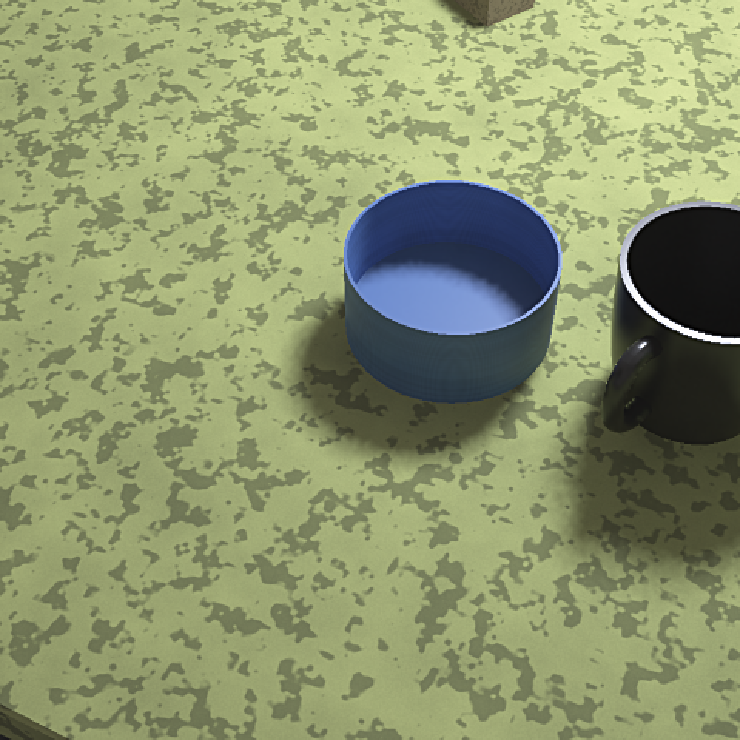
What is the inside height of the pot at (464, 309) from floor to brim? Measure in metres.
0.040 metres
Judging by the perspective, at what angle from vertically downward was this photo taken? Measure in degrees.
41 deg
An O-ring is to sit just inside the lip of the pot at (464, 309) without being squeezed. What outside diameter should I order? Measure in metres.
0.098 metres
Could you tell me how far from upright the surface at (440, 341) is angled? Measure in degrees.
1 deg
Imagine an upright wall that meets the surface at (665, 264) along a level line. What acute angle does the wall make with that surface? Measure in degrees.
4 deg
